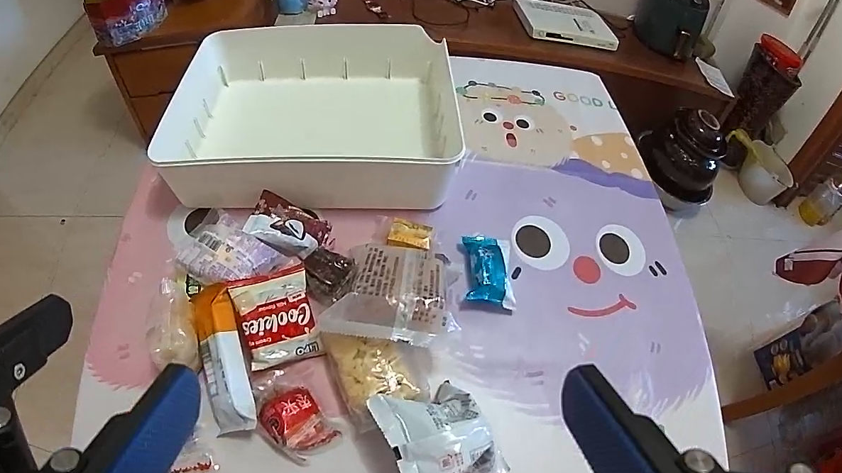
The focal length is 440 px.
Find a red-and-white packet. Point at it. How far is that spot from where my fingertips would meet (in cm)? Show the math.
Where the fingertips would meet: pixel (383, 361), depth ≈ 12.9 cm
Red-and-white packet: pixel (274, 308), depth ≈ 35.5 cm
Forward = object depth - fingertip depth = 35.5 - 12.9 = 22.6 cm
Right of the fingertips ≈ -9.0 cm
Down from the fingertips ≈ 2.0 cm
Distance = √(forward² + right² + down²) = √(22.6² + (-9.0)² + 2.0²) = 24.4 cm
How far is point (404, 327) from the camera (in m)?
0.320
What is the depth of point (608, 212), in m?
0.462
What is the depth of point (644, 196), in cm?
47.8
